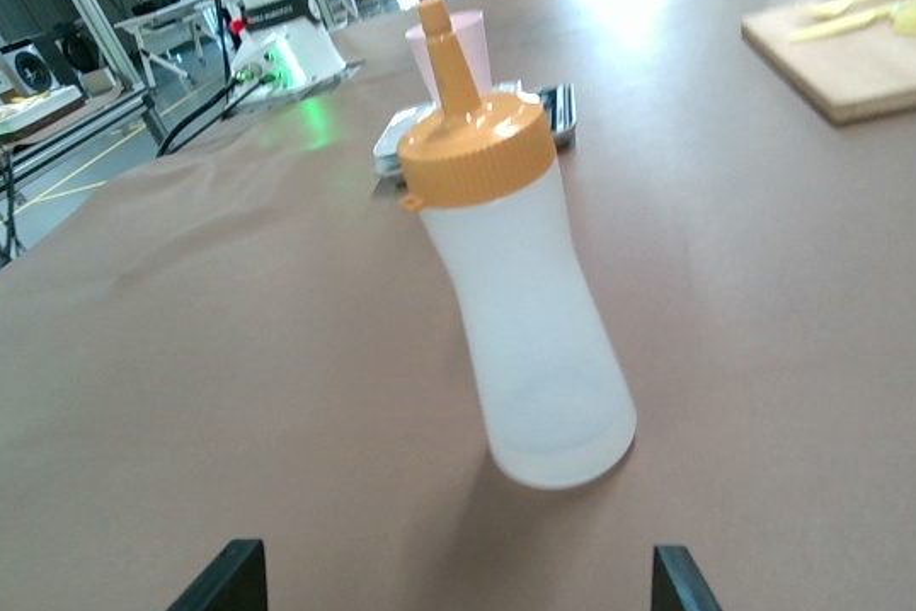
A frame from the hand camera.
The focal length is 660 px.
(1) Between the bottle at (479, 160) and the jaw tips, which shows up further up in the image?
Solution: the bottle at (479, 160)
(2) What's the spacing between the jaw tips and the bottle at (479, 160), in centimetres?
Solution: 11.7 centimetres
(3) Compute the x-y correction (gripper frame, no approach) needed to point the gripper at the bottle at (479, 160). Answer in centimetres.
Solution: 0.2 centimetres right; 10.3 centimetres up
